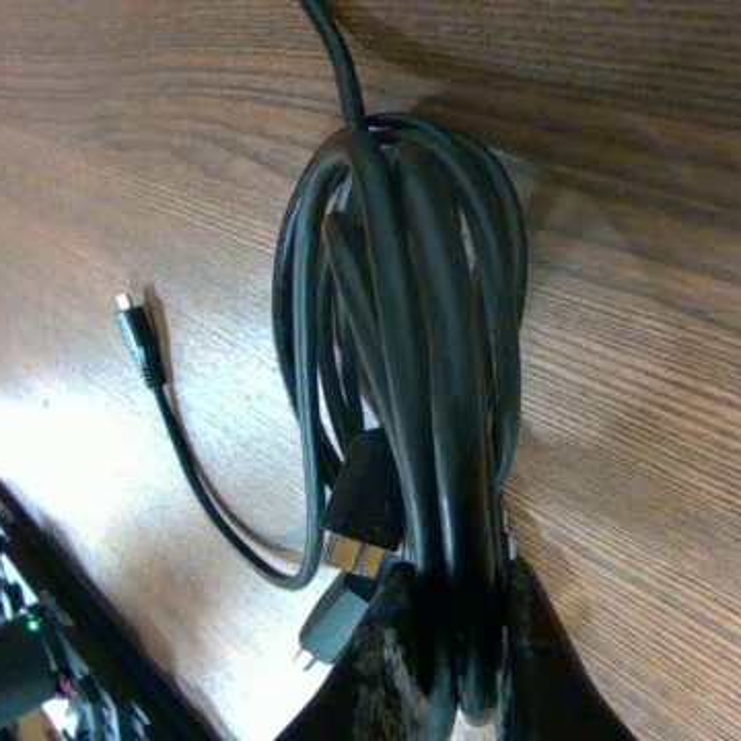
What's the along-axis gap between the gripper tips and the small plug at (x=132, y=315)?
21.7 cm
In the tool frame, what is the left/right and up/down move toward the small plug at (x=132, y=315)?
14.6 cm to the left, then 3.5 cm down
